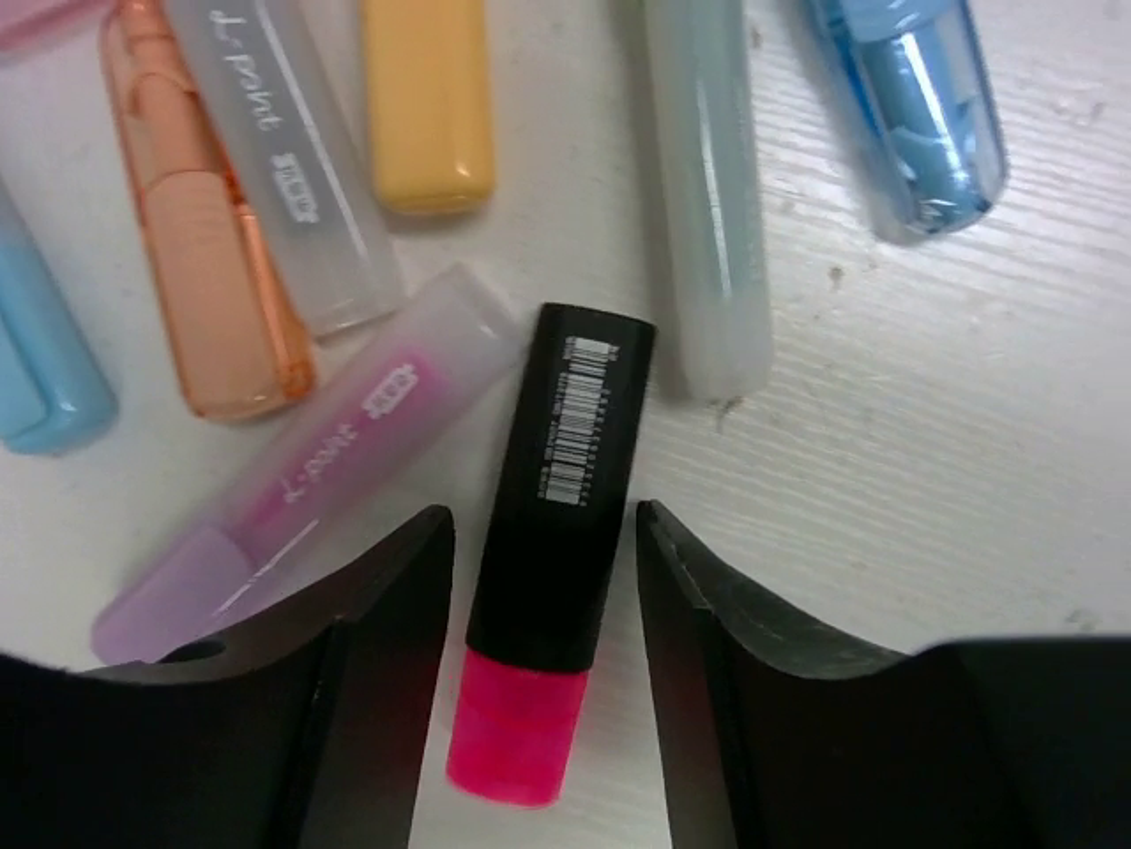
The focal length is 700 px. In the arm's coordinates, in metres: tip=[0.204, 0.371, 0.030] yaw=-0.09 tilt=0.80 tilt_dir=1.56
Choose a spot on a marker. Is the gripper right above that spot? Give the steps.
Marker: pixel (568, 467)
Spot straight below the gripper: (544, 520)
Error right in the image ≈ 0.007 m
Error up in the image ≈ 0.013 m
Image right, in the arm's axes = (cos(yaw), sin(yaw)) = (cos(-0.09), sin(-0.09)) = (0.996, -0.090)
Image up, in the arm's axes = (-sin(yaw), cos(yaw)) = (0.090, 0.996)
Move = error right × image right + error up × image up = 0.007 × (0.996, -0.090) + 0.013 × (0.090, 0.996) = (0.008, 0.012) m
New position = tip + move = (0.204, 0.371) + (0.008, 0.012) = (0.212, 0.383) m
Distance to move = √(0.008² + 0.012²) = 0.014 m
Lined up (within 0.02 m)? 0.014 < 0.02, so yes
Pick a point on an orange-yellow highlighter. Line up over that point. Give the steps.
Orange-yellow highlighter: pixel (426, 45)
Spot straight below the gripper: (544, 520)
Error right in the image ≈ -0.017 m
Error up in the image ≈ 0.090 m
Image right, in the arm's axes = (cos(yaw), sin(yaw)) = (cos(-0.09), sin(-0.09)) = (0.996, -0.090)
Image up, in the arm's axes = (-sin(yaw), cos(yaw)) = (0.090, 0.996)
Move = error right × image right + error up × image up = -0.017 × (0.996, -0.090) + 0.090 × (0.090, 0.996) = (-0.009, 0.091) m
New position = tip + move = (0.204, 0.371) + (-0.009, 0.091) = (0.195, 0.462) m
Distance to move = √((-0.009)² + 0.091²) = 0.091 m
Lined up before the move (within 0.02 m)? 0.091 ≥ 0.02, so no
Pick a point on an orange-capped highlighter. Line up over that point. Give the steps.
Orange-capped highlighter: pixel (237, 336)
Spot straight below the gripper: (544, 520)
Error right in the image ≈ -0.059 m
Error up in the image ≈ 0.039 m
Image right, in the arm's axes = (cos(yaw), sin(yaw)) = (cos(-0.09), sin(-0.09)) = (0.996, -0.090)
Image up, in the arm's axes = (-sin(yaw), cos(yaw)) = (0.090, 0.996)
Move = error right × image right + error up × image up = -0.059 × (0.996, -0.090) + 0.039 × (0.090, 0.996) = (-0.055, 0.044) m
New position = tip + move = (0.204, 0.371) + (-0.055, 0.044) = (0.149, 0.415) m
Distance to move = √((-0.055)² + 0.044²) = 0.070 m
Lined up before the move (within 0.02 m)? 0.070 ≥ 0.02, so no
